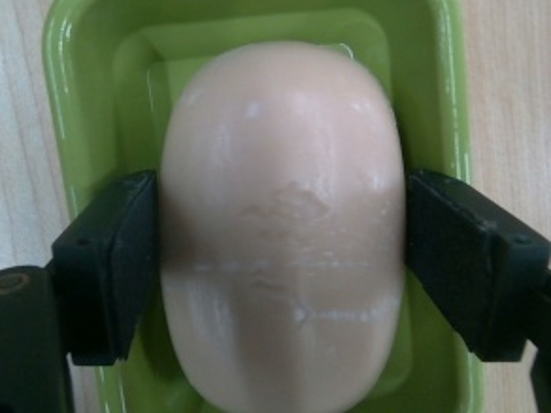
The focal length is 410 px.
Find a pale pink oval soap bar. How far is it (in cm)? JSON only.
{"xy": [283, 176], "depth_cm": 7.4}
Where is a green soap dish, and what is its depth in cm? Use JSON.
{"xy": [148, 16], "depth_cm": 9.8}
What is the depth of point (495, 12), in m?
0.128
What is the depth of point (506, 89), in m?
0.130
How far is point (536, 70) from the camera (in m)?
0.130
